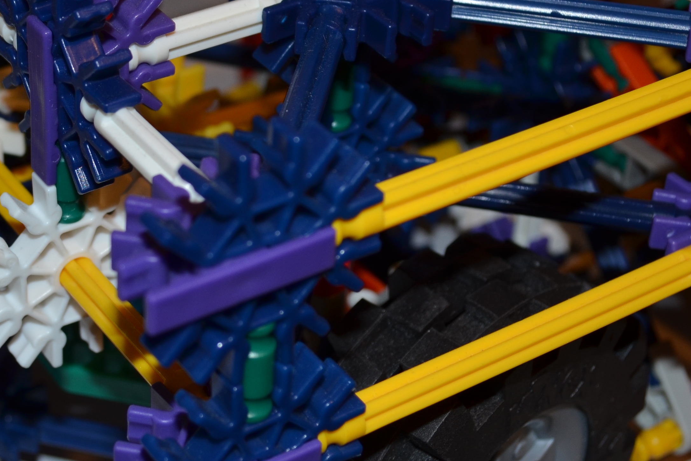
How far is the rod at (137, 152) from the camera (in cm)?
24.3
